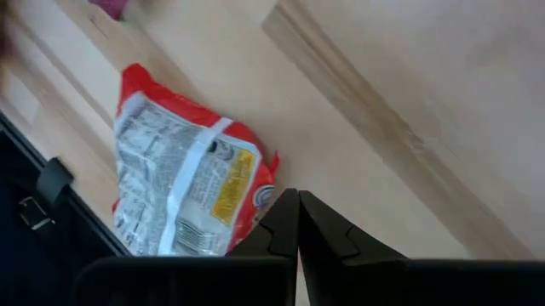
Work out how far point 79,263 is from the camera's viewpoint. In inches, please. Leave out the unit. 11.8
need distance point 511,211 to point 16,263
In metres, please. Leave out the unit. 0.444
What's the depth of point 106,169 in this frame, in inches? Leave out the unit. 8.9
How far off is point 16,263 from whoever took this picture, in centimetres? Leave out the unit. 30.7
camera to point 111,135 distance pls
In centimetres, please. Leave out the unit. 20.9
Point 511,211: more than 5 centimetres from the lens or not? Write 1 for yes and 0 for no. 1
